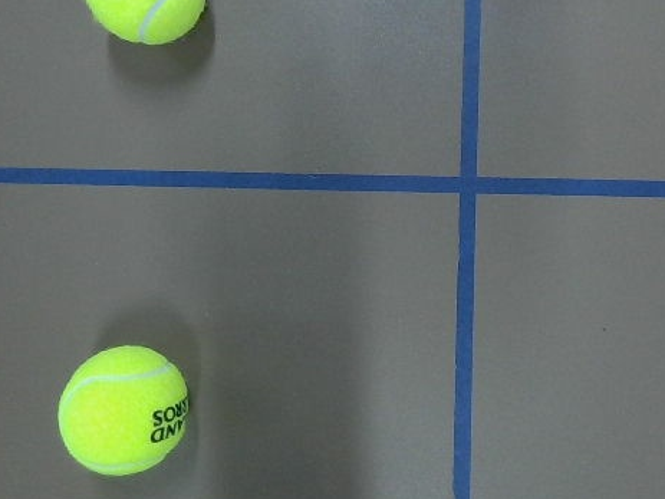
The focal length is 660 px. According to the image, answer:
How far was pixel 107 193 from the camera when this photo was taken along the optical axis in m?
0.43

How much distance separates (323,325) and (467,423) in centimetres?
10.3

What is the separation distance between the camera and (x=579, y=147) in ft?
1.28

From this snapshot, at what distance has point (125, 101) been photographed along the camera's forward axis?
42.7 cm

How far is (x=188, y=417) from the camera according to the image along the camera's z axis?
41.6 cm

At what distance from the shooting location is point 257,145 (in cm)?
41.5

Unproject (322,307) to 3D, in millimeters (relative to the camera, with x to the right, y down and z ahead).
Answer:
(-6, 35, 408)

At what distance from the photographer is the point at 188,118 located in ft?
1.38

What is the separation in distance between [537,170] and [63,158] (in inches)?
11.71

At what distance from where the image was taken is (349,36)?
41.1 centimetres

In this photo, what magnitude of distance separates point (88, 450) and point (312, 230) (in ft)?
0.56

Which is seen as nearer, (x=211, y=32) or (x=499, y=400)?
(x=499, y=400)

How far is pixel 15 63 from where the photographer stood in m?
0.44

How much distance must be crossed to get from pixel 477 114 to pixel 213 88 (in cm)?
16.7

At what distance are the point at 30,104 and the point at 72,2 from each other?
7.2 centimetres

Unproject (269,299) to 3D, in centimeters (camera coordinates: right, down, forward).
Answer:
(-3.8, 3.1, 41.2)

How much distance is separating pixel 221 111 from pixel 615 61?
0.25m

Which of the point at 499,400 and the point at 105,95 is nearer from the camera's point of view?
the point at 499,400

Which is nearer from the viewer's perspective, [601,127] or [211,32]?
[601,127]

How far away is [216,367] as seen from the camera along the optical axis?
0.41 metres

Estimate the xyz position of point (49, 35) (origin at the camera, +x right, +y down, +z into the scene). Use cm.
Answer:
(-18.3, -13.9, 43.4)
